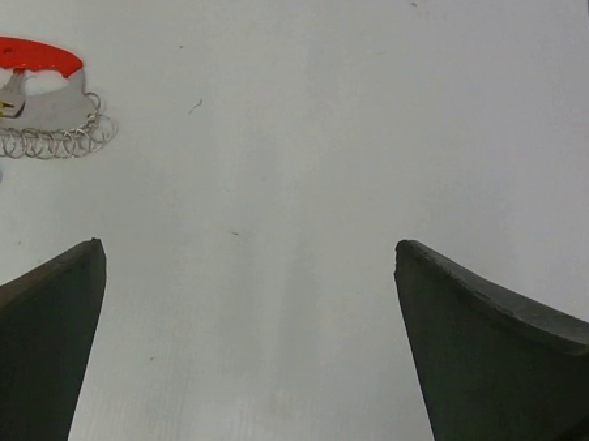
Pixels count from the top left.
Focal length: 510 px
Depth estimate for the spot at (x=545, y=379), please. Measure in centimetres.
8 centimetres

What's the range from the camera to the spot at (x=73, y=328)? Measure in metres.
0.12 metres

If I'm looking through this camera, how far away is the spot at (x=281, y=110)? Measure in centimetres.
43 centimetres

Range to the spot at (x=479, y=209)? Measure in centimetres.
44 centimetres

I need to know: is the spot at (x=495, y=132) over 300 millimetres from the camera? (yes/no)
Yes

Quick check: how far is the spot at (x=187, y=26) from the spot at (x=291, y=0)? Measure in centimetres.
10 centimetres

